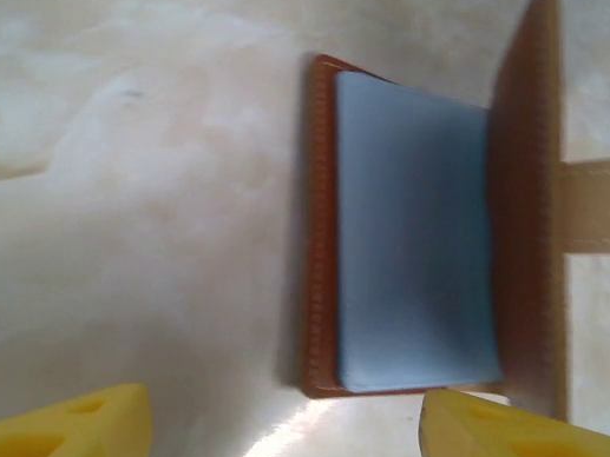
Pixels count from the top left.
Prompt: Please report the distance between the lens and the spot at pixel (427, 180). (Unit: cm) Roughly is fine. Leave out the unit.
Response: 15

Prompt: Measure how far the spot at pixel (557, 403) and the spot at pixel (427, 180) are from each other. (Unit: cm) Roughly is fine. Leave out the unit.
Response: 7

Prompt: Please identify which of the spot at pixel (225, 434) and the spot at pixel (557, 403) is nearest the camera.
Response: spot at pixel (557, 403)

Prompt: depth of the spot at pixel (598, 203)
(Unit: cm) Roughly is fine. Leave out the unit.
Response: 11

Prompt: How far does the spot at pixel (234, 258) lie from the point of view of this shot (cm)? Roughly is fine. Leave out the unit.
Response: 13

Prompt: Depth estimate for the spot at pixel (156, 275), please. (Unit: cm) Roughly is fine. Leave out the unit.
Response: 12

